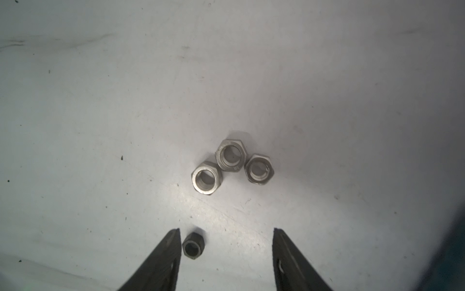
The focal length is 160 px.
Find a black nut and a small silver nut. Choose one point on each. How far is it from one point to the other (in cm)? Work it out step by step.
Black nut: at (194, 244), depth: about 14.8 cm
Small silver nut: at (231, 153), depth: about 13.8 cm
Offset across the image: about 8.4 cm
Depth offset = 14.8 - 13.8 = 1.0 cm
Straight-line distance = sqrt(offset across the image^2 + depth offset^2) = sqrt(8.4^2 + 1.0^2) = 8.5 cm
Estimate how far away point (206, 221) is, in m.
0.15
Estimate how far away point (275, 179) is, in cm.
13.5
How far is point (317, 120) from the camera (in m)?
0.12
